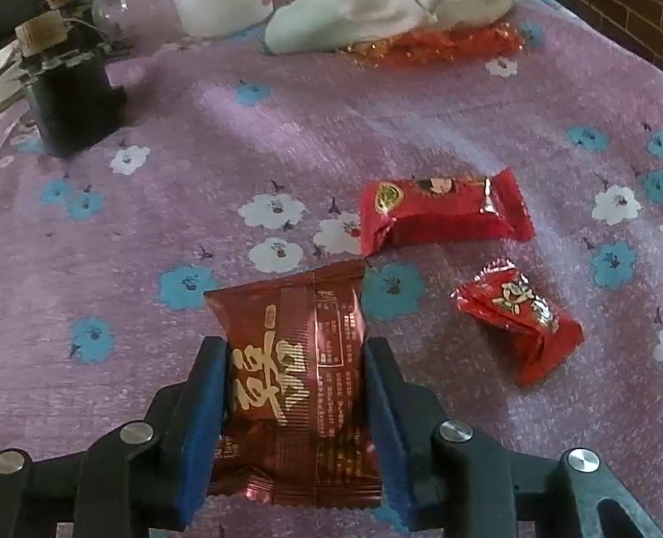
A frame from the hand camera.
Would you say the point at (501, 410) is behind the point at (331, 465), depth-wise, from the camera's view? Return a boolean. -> true
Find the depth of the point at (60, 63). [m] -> 0.207
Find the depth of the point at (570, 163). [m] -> 0.186
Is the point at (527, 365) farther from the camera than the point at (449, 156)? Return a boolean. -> false
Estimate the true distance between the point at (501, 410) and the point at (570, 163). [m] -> 0.127
